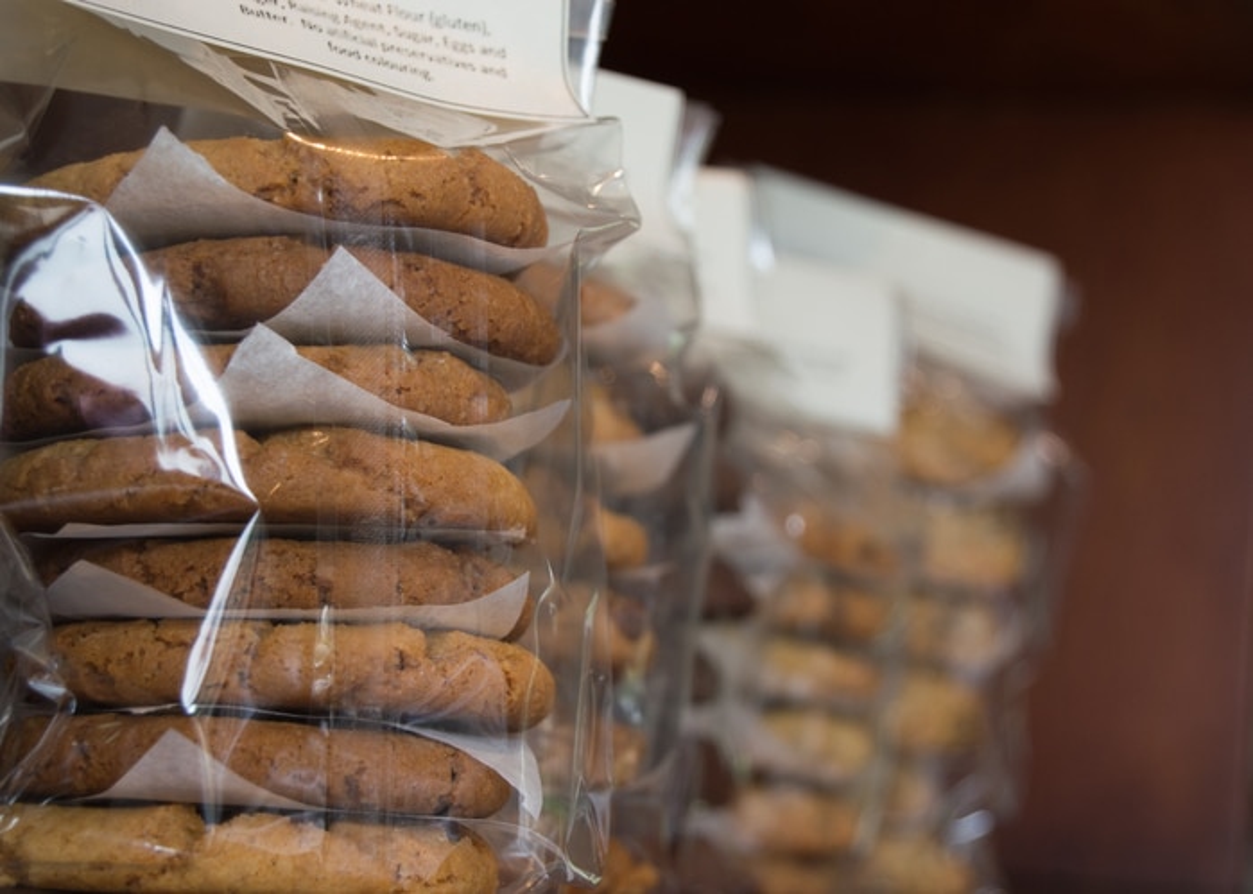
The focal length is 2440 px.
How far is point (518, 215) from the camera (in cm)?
35.4
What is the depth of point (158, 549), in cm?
32.7
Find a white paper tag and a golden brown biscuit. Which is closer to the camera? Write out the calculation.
White paper tag: pixel (933, 276), depth ≈ 60.6 cm
Golden brown biscuit: pixel (284, 275), depth ≈ 32.9 cm
Depths: 32.9 < 60.6
Answer: golden brown biscuit
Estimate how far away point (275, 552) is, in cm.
32.6
